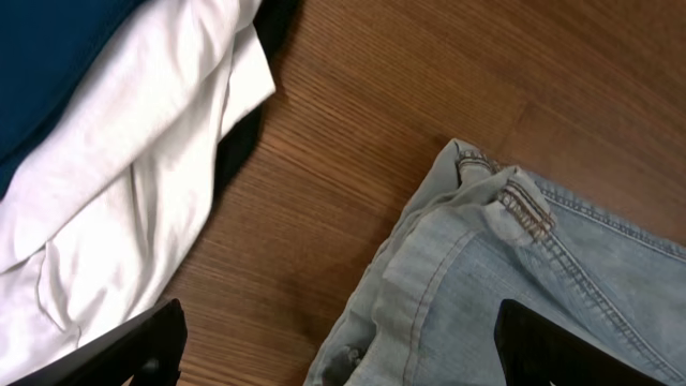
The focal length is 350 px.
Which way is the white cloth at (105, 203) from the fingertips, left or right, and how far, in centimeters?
left by 10.3 centimeters

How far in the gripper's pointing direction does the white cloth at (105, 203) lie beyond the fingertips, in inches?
2.4 inches

